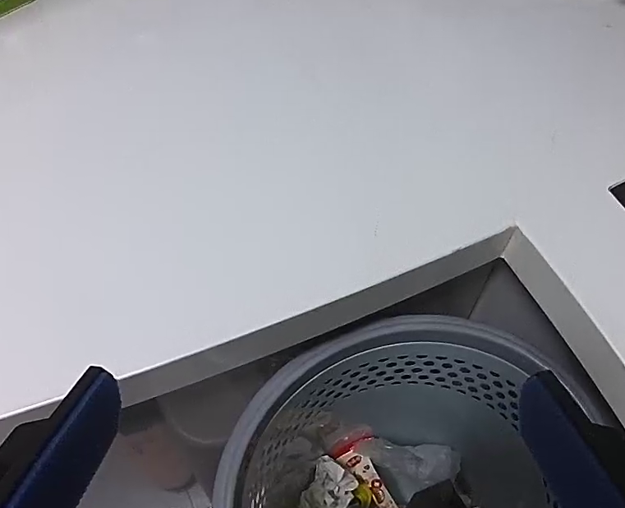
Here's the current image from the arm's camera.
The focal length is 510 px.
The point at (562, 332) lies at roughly 11.8 inches from the camera.
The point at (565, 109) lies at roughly 15.3 inches from the camera.
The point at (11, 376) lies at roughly 9.7 inches from the camera.
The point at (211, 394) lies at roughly 14.0 inches from the camera.
